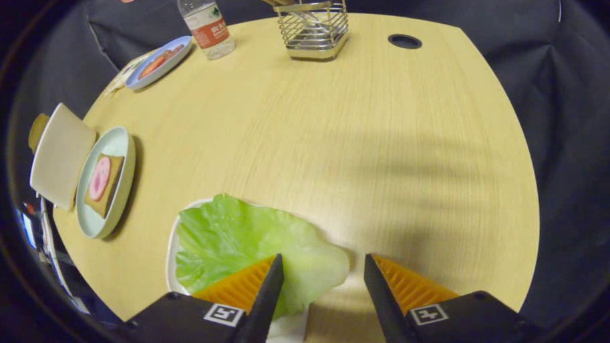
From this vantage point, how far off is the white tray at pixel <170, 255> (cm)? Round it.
About 17 centimetres.
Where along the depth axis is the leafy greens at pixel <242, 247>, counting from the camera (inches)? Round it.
About 6 inches.
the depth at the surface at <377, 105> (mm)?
About 207 millimetres.
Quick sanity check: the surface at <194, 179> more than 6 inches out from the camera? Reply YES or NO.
YES.
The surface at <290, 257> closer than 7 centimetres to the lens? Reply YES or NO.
NO.
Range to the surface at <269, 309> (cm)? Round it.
About 9 centimetres.
